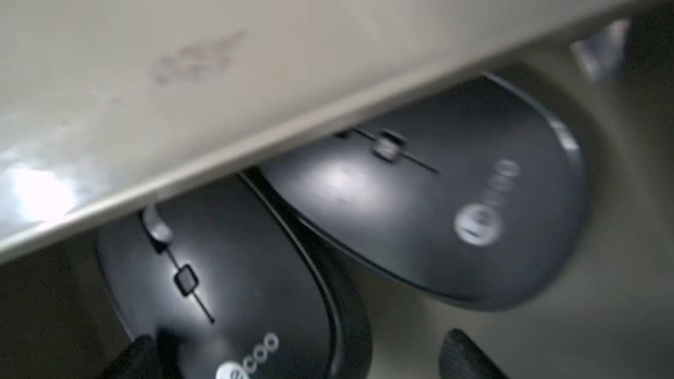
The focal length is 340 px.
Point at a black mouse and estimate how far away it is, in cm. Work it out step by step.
Pixel: (446, 189)
Opposite edges: (346, 250), (582, 157)
Span in the image = √((582 - 346)² + (250 - 157)²) = 254 px
True span ≈ 6.3 cm
Distance = focal length · true span / span in the image = 340 · 6.3 / 254 = 8.4 cm
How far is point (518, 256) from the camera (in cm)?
8.5
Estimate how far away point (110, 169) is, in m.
0.064
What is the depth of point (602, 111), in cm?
10.6
